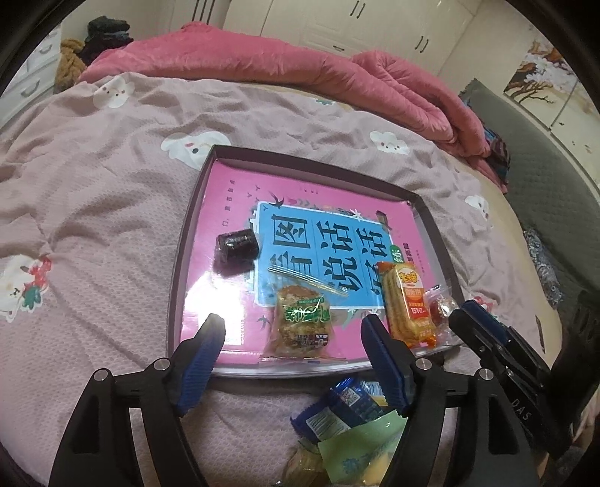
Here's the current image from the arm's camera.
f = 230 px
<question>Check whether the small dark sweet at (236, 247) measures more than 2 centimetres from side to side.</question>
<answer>yes</answer>
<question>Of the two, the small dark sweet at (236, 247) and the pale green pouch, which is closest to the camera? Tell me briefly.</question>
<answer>Looks like the pale green pouch.</answer>
